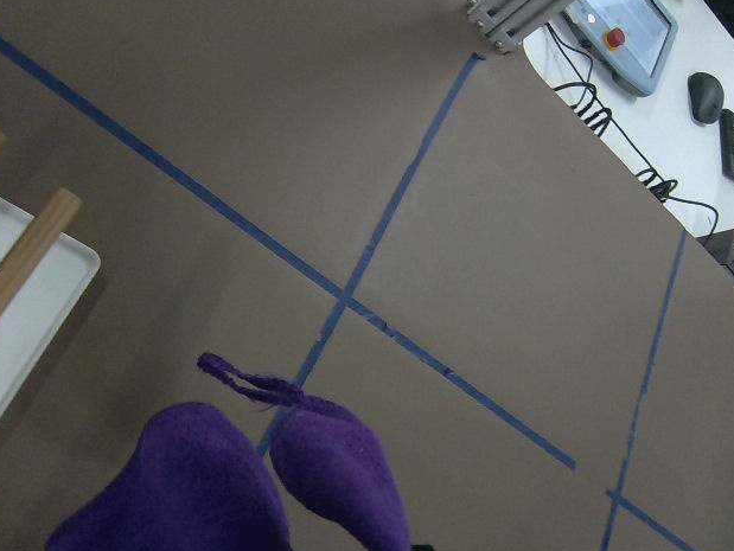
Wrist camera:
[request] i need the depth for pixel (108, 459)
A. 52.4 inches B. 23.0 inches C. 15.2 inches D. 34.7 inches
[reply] C
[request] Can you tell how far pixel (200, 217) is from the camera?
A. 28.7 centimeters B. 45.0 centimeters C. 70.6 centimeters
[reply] B
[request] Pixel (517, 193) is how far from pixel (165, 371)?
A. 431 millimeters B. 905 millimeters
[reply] A
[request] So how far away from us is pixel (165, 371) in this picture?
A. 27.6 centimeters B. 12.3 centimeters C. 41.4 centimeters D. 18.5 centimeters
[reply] C
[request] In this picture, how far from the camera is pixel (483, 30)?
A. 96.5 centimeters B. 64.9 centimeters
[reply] B
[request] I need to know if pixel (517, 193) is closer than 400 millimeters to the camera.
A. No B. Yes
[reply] A
